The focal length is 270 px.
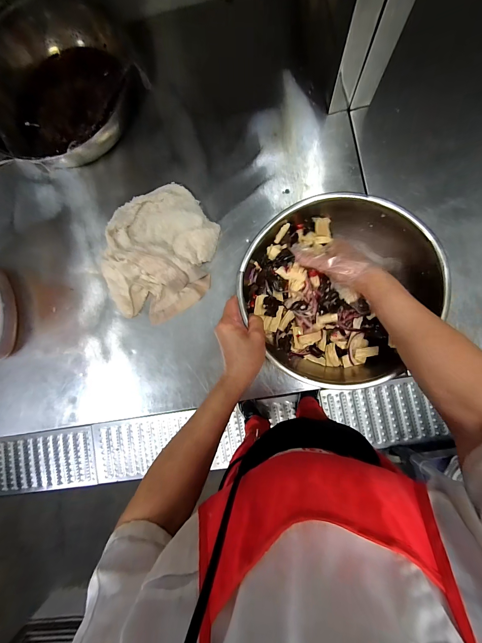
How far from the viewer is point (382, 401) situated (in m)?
1.155

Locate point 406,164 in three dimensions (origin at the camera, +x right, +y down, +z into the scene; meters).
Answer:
(0.297, -0.281, 0.482)

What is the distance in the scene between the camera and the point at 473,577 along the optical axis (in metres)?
0.169

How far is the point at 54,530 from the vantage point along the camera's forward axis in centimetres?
117.4

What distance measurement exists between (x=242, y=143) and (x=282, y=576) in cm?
60.5

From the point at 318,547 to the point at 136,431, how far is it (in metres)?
1.226

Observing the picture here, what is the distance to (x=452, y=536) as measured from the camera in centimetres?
19.7

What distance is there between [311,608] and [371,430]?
3.778 ft

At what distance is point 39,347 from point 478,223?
0.814 metres

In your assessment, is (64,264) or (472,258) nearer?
(472,258)

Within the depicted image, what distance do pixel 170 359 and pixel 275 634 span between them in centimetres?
39.4

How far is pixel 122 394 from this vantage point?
50.9cm

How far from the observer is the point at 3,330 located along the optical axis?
486 mm

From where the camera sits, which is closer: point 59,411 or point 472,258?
point 472,258

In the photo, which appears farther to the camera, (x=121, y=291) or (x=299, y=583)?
(x=121, y=291)

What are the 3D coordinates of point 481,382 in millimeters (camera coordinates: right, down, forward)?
(224, 57, 250)

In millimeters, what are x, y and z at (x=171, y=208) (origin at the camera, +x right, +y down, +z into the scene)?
(-129, -209, 494)

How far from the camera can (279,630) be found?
16.2 cm

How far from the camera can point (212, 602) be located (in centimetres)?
17.8

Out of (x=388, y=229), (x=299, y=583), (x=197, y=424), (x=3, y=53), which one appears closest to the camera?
(x=299, y=583)

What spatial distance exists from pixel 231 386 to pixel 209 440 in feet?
0.230

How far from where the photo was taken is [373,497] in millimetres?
214

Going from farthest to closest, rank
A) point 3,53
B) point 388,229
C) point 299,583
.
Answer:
1. point 3,53
2. point 388,229
3. point 299,583
